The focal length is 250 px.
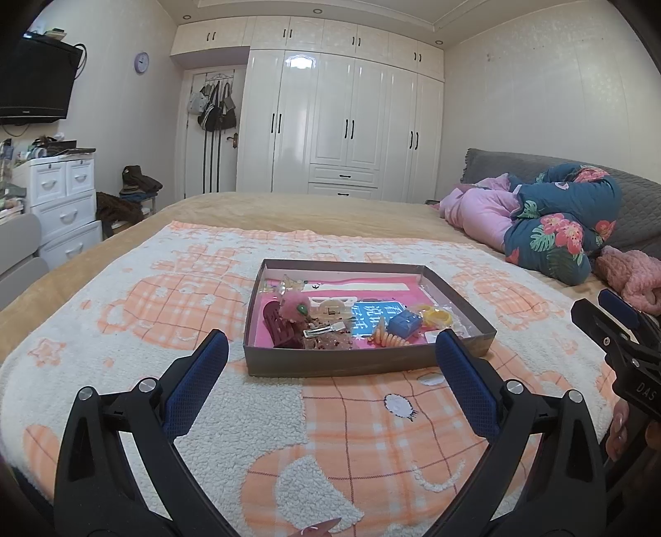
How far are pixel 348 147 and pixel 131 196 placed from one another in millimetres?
2232

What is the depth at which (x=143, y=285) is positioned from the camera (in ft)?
1.107

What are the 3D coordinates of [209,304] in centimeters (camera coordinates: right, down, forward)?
(-17.0, 5.8, 32.6)

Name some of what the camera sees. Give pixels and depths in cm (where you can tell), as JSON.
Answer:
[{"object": "blue box", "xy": [405, 323], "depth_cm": 30.0}, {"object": "silver hair clip", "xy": [324, 329], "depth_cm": 27.3}, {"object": "shallow brown box", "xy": [368, 364], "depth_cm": 23.8}, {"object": "orange-and-white blanket", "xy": [372, 434], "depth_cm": 17.1}, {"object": "pink pom-pom clip", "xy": [294, 307], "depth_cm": 27.5}, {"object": "orange spiral hair tie", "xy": [386, 337]}]

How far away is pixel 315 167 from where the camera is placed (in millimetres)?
2617

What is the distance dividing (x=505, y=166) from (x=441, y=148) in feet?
4.409

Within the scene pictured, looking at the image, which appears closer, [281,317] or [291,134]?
[281,317]

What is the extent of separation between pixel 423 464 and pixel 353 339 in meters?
0.174

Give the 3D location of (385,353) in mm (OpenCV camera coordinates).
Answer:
(54, 88, 235)

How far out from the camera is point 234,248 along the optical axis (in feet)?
1.820

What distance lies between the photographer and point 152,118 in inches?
74.68

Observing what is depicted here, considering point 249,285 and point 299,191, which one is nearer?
point 249,285

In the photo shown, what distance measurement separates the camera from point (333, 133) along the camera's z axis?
2503mm

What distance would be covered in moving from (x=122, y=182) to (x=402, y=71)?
3199mm

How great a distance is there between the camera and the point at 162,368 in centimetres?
20.0

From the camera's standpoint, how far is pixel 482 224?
2.861 feet

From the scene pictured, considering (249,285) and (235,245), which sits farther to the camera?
(235,245)

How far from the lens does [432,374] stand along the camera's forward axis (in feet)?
0.805
